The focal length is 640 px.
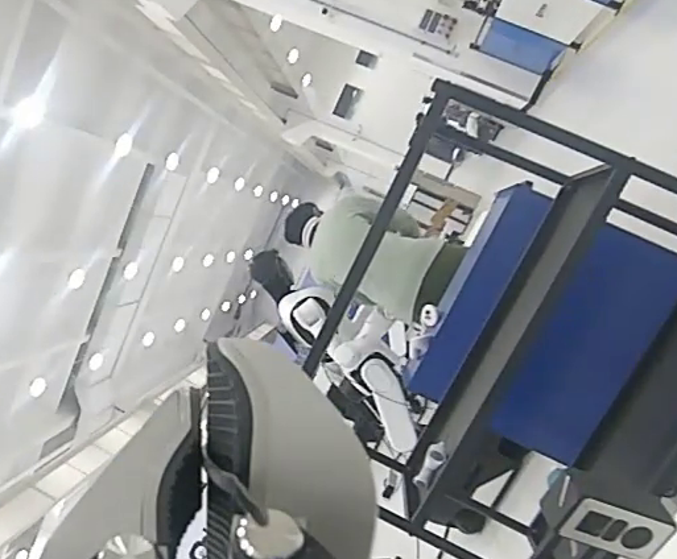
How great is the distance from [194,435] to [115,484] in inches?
0.76

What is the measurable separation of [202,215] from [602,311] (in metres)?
5.626

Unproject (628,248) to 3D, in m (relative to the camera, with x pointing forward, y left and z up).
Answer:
(1.684, -0.668, 0.060)

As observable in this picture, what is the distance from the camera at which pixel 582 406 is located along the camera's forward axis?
1680 mm

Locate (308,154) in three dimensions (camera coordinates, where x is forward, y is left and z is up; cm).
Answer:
(708.3, 26.9, 129.4)

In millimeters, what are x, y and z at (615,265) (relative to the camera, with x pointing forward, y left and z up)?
(1686, -644, 21)

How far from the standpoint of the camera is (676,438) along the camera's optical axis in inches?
52.40

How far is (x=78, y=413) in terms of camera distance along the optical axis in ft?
20.522

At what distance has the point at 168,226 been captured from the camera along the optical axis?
21.122ft

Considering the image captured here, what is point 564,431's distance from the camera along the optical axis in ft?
5.551

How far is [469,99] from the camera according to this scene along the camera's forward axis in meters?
1.279

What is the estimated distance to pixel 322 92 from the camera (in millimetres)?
6848

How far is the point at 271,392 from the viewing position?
106 millimetres

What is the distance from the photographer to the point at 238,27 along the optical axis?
6.634m
